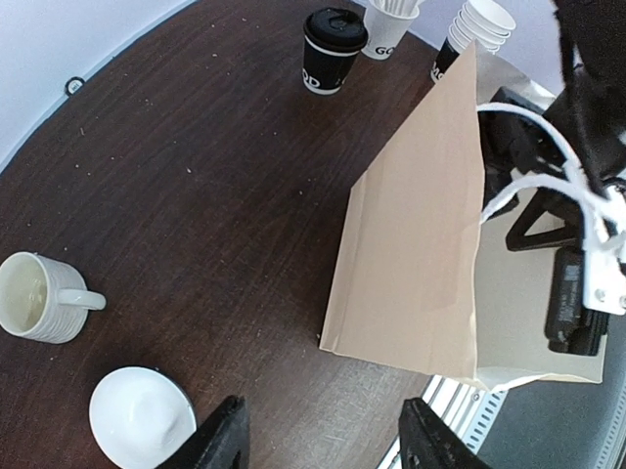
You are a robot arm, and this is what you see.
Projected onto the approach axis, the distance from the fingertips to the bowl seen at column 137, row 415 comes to 12.4cm.
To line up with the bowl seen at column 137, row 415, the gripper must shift left.
